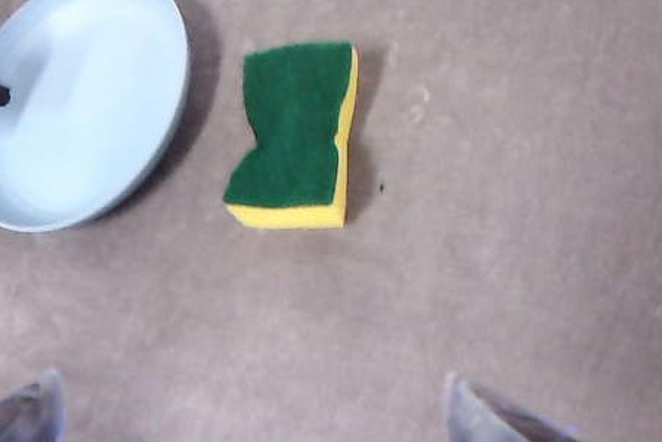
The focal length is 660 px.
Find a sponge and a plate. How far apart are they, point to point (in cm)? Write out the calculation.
Sponge: pixel (293, 133), depth: about 36.4 cm
Plate: pixel (76, 95), depth: about 48.4 cm
Offset in the image plane: about 15.9 cm
Depth offset = 48.4 - 36.4 = 12.0 cm
Total distance = sqrt(offset in the image plane^2 + depth offset^2) = sqrt(15.9^2 + 12.0^2) = 19.9 cm
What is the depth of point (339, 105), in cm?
36.8
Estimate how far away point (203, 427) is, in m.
0.37
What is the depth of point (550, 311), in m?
0.31
